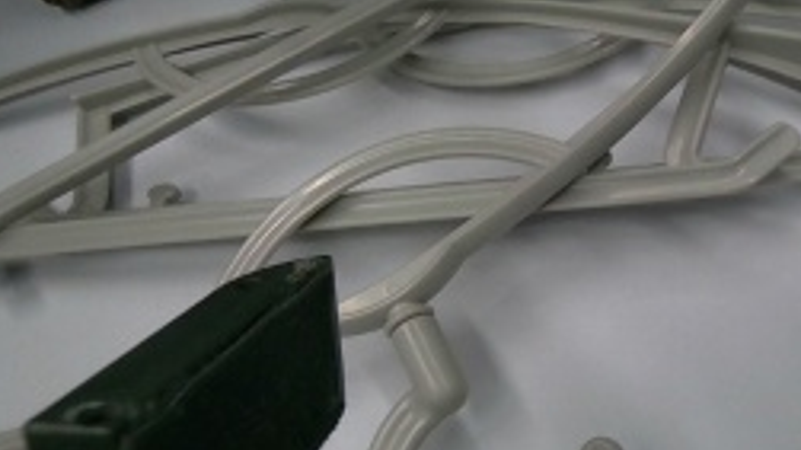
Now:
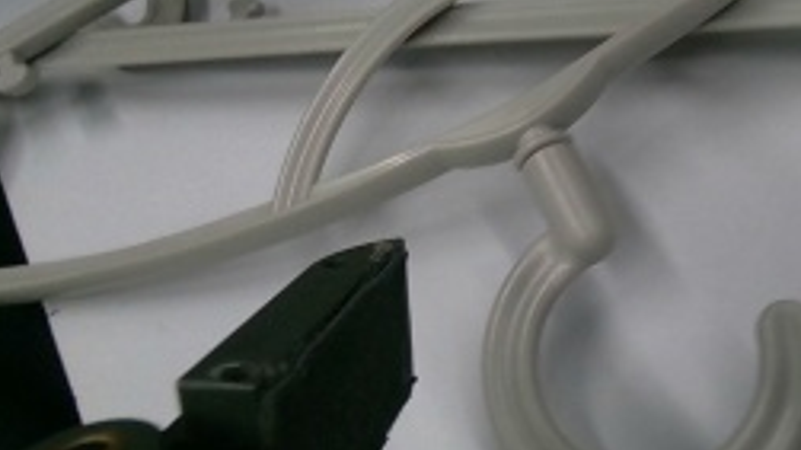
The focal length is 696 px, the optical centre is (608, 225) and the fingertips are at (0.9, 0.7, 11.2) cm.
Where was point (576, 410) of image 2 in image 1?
out of view
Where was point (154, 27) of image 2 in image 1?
[80, 218]
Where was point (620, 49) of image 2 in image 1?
[473, 233]
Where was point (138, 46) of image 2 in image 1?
[64, 237]
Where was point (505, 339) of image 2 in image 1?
out of view
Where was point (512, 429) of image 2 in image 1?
out of view
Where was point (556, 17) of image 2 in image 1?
[426, 205]
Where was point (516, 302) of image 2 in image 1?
out of view
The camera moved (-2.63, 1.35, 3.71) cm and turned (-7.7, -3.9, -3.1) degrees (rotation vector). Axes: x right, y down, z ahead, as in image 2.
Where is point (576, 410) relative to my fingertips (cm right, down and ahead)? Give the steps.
Same point in image 1: out of view, so can't triangulate
Depth ≈ 14.6 cm
Right of the camera = (x - centre x) × depth / focal length = (576 - 608) × 14.6 / 696 = -0.7 cm
Down from the camera = (y - centre y) × depth / focal length = (410 - 225) × 14.6 / 696 = 3.9 cm
From the fingertips = (right, down, depth) - fingertips = (-0.7, 3.9, 14.6) - (0.9, 0.7, 11.2) = (-1.6, 3.2, 3.4) cm
Is that point where the fingertips would close? no
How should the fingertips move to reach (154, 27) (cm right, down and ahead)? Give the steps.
Same point in image 1: (80, 218)
Lens distortion: small
With the camera's turn undone = (80, 218) rotated by (7.7, 3.9, 3.1) degrees = (149, 100)
Shift in y = 100 - 27 = 73 px
Pixels from centre = 100 - 225 = -125 px
Depth = (focal length × move down - pixels from centre × move ahead) / shift = (696 × 1.35 - (-125) × 3.71) / 73 = (939.6 - (-463.75)) / 73 = 1403.35 / 73 = 19.2 cm
Right of the camera = (x - centre x) × depth / focal length = (154 - 608) × 19.2 / 696 = -12.5 cm
Down from the camera = (y - centre y) × depth / focal length = (27 - 225) × 19.2 / 696 = -5.5 cm
From the fingertips = (right, down, depth) - fingertips = (-12.5, -5.5, 19.2) - (0.9, 0.7, 11.2) = (-13.4, -6.2, 8.0) cm
Is that point where the fingertips would close? no
